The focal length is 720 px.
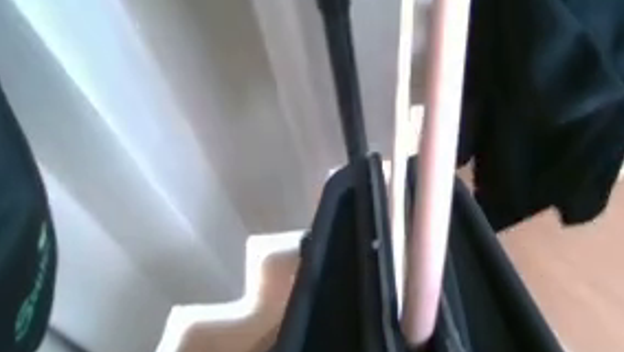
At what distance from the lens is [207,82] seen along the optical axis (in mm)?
792

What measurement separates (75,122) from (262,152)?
28.9cm

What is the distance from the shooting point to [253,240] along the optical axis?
1109 mm

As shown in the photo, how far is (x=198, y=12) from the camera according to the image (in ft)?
2.37

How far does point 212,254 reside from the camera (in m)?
1.05

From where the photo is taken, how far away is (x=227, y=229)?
40.77 inches

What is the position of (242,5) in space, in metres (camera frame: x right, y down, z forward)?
(-0.070, -0.175, 0.752)

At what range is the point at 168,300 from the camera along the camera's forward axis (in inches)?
42.33

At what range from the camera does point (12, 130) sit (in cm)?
51.0

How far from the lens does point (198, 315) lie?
120.7cm

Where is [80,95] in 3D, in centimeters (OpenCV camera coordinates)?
(-21.8, -7.5, 68.9)

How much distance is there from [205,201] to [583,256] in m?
0.65

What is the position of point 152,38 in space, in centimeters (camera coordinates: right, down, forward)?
(-15.1, -13.1, 69.9)

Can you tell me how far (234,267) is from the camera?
113.3 centimetres
